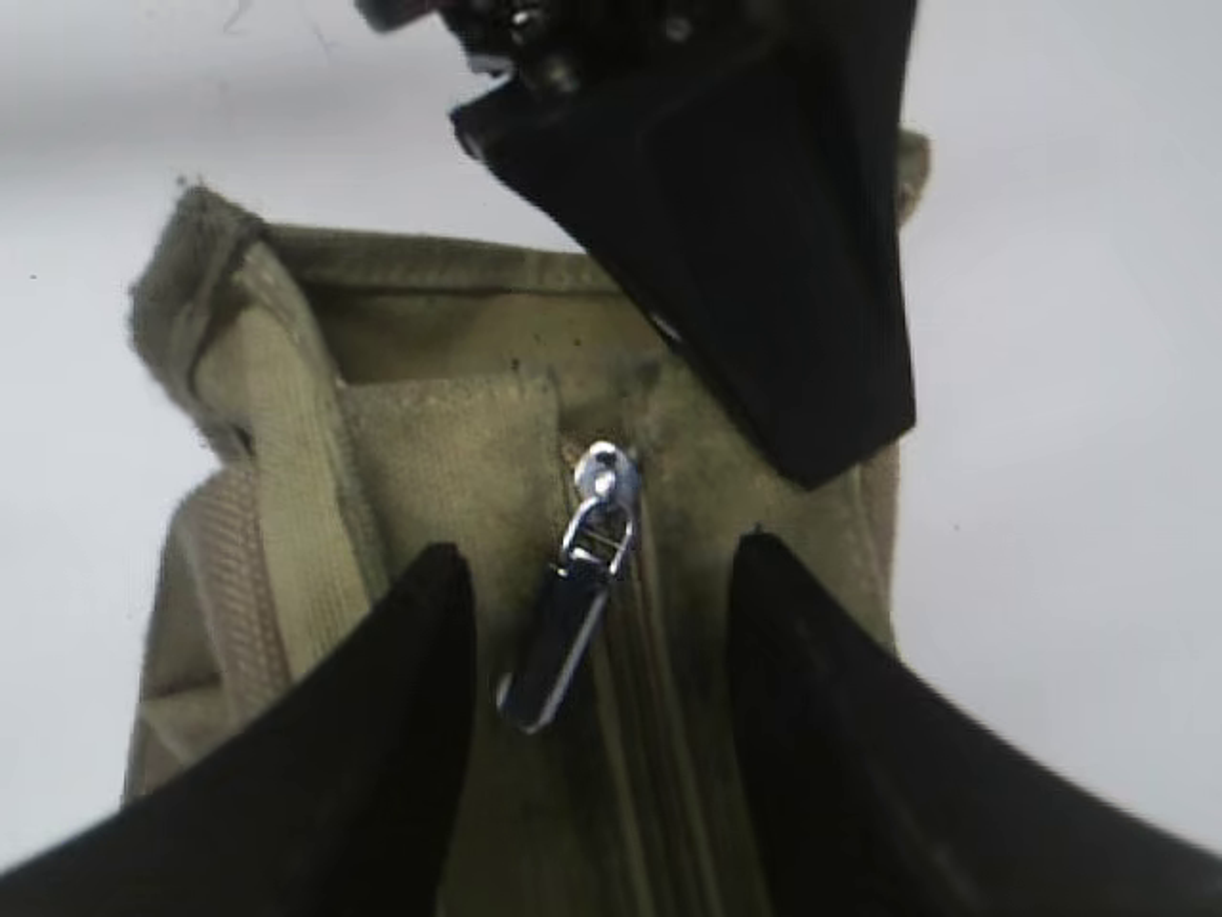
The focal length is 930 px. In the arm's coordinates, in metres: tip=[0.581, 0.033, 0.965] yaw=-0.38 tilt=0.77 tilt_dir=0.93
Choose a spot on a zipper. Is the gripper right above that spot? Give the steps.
Zipper: pixel (638, 801)
Spot straight below the gripper: (606, 620)
Offset right in the image ~ 0.007 m
Offset up in the image ~ -0.022 m
Image right, in the arm's axes = (cos(yaw), sin(yaw)) = (cos(-0.38), sin(-0.38)) = (0.929, -0.371)
Image up, in the arm's axes = (-sin(yaw), cos(yaw)) = (0.371, 0.929)
Move = offset right * image right + offset up * image up = 0.007 * (0.929, -0.371) + (-0.022) * (0.371, 0.929) = (-0.002, -0.023) m
New position = tip + move = (0.581, 0.033) + (-0.002, -0.023) = (0.579, 0.010) m
Length of the move = sqrt((-0.002)**2 + (-0.023)**2) = 0.023 m
Lined up (within 0.02 m)? 0.023 >= 0.02, so no
